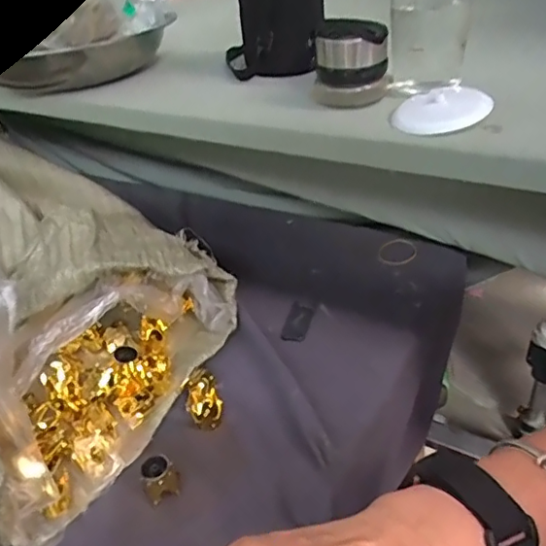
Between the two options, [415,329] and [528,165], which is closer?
[528,165]

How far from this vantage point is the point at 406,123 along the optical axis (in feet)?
1.50

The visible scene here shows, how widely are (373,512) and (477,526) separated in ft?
0.15

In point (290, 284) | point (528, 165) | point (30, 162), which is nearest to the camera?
point (528, 165)

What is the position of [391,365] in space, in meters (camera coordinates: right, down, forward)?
(0.107, 0.084, 0.513)

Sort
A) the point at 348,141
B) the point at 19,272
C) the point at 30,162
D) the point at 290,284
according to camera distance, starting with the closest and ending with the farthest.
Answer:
the point at 348,141, the point at 19,272, the point at 290,284, the point at 30,162

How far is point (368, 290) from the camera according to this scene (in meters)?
0.59

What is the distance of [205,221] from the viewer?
0.74 meters

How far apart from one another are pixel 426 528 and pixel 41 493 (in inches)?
10.59

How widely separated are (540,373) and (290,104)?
655mm

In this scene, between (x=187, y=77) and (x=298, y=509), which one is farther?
(x=187, y=77)

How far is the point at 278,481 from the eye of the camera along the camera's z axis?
15.92 inches

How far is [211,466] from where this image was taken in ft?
1.40

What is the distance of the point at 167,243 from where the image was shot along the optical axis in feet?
1.75

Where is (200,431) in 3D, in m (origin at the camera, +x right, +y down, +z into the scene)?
(-0.058, 0.127, 0.453)

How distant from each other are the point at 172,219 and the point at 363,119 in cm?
34.9

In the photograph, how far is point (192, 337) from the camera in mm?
545

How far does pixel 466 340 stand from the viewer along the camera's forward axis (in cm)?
112.8

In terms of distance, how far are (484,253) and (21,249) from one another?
46.2cm

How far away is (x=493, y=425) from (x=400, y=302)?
22.52 inches

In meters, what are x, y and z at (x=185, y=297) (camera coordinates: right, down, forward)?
(-0.086, 0.024, 0.554)

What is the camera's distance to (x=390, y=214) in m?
0.60

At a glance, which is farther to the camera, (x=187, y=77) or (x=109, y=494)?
(x=187, y=77)
